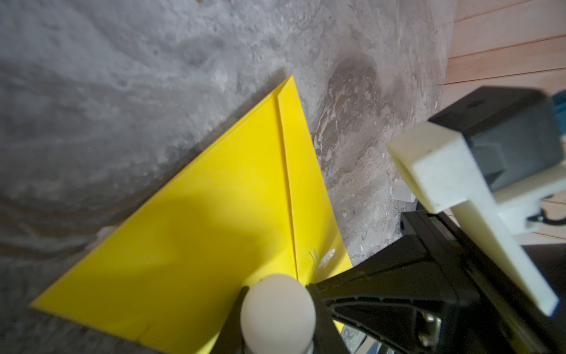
Could you estimate how far the surface at x=479, y=287 is from the camera, in centimeters? Leave out the unit.
10.1
Depth estimate for the surface at x=350, y=129, please. Report lengths in centimeters. Leave out the unit.
15.5
Find the real distance, not the image one, between the surface at x=313, y=130 and the surface at x=285, y=220. Report lengths in centimeters. Leave out the unit.
5.3
depth from camera for the surface at x=313, y=130
Report lengths in centimeters. Leave out the unit.
12.0
20 cm — is the surface at x=411, y=173 closer than that to the camera?
Yes
Where along the depth axis is the surface at x=285, y=220, counting from the camera, in centimeters? Leave out the unit.
11.0
